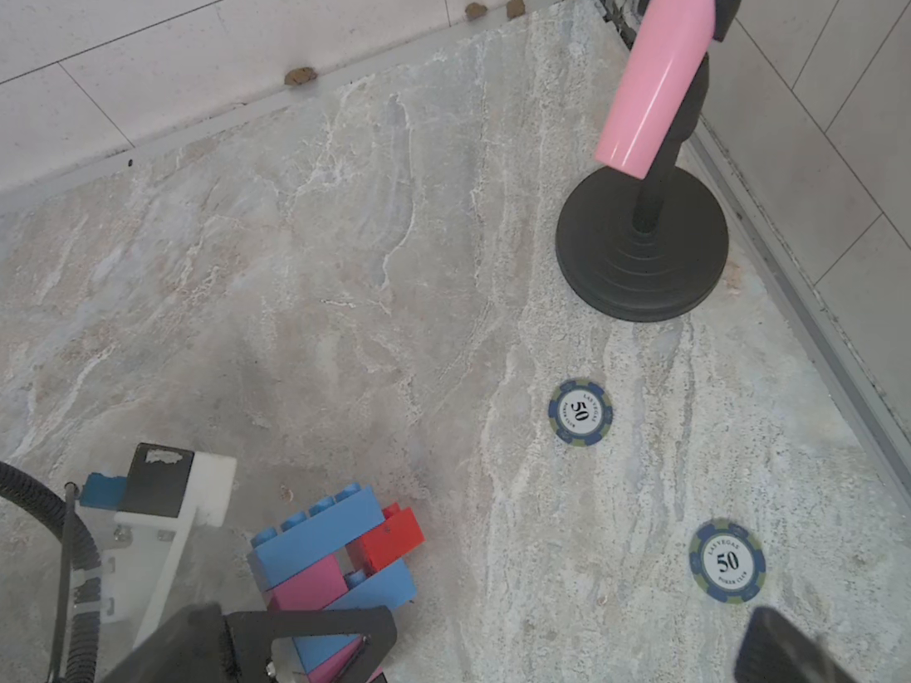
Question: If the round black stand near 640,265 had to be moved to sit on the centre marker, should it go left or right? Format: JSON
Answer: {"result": "left"}

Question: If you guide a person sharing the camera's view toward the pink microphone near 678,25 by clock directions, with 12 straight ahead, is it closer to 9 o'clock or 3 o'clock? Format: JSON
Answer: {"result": "3 o'clock"}

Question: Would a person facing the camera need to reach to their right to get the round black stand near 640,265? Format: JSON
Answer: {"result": "no"}

